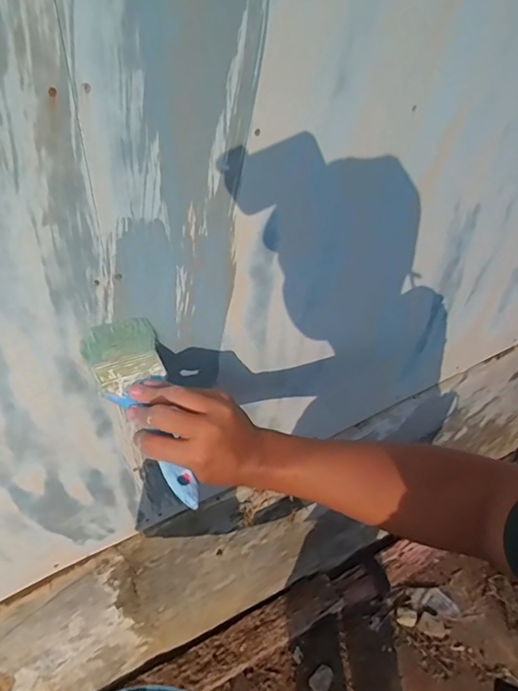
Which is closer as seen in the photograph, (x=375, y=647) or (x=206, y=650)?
(x=206, y=650)

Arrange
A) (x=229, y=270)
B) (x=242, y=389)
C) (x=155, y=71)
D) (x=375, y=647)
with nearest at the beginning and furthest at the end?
(x=155, y=71) < (x=229, y=270) < (x=242, y=389) < (x=375, y=647)

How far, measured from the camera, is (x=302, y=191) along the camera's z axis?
50.4 centimetres

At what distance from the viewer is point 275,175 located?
473 mm

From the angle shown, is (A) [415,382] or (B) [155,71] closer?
(B) [155,71]

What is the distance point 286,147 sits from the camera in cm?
46.0

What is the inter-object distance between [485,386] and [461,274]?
0.450 meters

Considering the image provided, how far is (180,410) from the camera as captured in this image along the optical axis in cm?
44.1

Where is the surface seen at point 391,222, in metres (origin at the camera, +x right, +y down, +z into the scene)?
(0.169, -0.157, 0.625)

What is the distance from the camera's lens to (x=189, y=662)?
3.839 ft

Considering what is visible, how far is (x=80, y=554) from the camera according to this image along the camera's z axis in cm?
71.9

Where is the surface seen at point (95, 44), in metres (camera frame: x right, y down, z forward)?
(-0.109, -0.202, 0.328)

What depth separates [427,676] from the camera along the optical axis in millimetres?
1302

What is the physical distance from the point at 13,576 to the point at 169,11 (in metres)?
0.695

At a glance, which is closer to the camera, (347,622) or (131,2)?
(131,2)

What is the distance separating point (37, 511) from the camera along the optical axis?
0.603m

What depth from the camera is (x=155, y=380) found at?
48.1 cm

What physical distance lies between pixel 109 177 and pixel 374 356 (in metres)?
0.554

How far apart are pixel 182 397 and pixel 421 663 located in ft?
4.246

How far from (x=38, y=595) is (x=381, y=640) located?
102.8 centimetres

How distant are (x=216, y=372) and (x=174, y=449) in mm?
193

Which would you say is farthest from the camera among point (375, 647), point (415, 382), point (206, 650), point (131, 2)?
point (375, 647)

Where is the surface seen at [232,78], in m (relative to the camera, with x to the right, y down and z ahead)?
(-0.021, -0.215, 0.394)
